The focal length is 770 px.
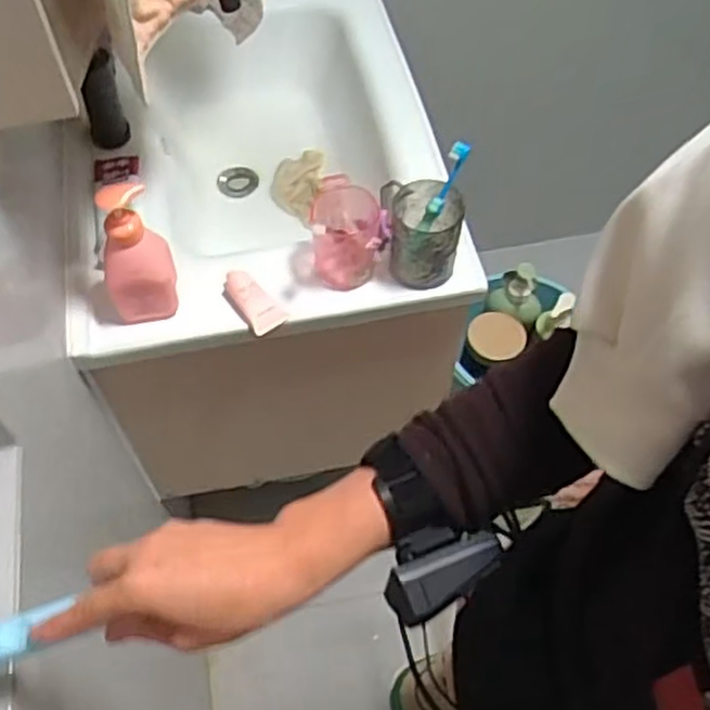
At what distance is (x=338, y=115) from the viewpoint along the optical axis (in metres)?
1.176

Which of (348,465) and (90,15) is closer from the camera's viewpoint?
(90,15)

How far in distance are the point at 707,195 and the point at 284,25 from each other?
87.7 cm

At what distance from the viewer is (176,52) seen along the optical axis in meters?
1.023

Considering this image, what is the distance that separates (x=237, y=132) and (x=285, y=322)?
1.463 ft

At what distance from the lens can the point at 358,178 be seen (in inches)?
48.71

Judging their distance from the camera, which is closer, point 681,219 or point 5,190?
point 681,219

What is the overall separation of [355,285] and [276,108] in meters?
0.425

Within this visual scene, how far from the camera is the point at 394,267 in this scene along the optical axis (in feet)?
2.831

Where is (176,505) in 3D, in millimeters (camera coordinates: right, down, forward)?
(-275, 232, 1158)

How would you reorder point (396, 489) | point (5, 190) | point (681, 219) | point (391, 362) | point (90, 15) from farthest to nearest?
point (391, 362), point (5, 190), point (90, 15), point (396, 489), point (681, 219)

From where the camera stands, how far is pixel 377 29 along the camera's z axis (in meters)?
1.110

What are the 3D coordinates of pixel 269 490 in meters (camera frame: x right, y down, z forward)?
(-0.138, 0.217, 1.212)

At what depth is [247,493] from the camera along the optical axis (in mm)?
1196

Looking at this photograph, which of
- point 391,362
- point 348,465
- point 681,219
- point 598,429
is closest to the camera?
point 681,219

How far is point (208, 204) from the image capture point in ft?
3.460

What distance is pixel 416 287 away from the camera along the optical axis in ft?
2.790

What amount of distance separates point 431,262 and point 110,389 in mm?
456

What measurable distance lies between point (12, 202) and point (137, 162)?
0.565ft

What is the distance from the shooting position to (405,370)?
1.092m

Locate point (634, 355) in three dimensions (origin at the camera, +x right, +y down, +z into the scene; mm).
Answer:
(127, 0, 357)

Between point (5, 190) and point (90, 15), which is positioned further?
point (5, 190)

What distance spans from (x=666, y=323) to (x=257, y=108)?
90.8 centimetres
